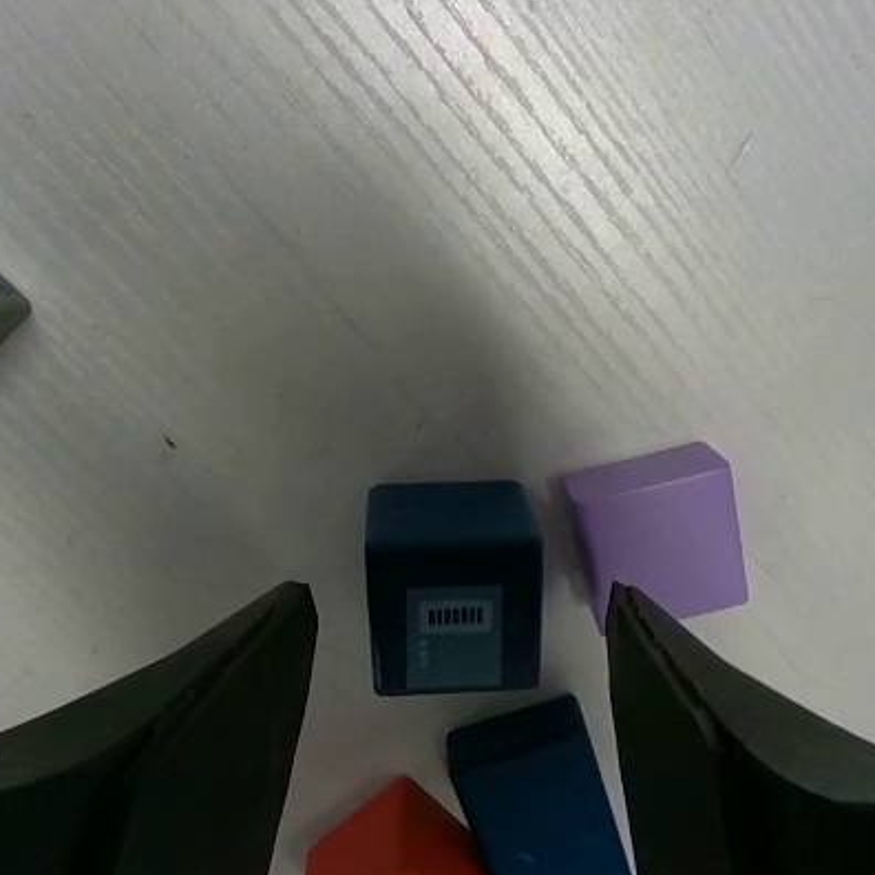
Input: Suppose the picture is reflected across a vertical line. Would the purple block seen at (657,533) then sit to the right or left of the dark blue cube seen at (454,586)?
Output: left
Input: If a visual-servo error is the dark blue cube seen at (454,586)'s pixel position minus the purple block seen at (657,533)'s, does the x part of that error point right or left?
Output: left
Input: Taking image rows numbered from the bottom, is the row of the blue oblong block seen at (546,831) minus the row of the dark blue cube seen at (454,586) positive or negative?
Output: negative
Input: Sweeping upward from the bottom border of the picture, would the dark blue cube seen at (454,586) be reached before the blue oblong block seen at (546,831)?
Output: no
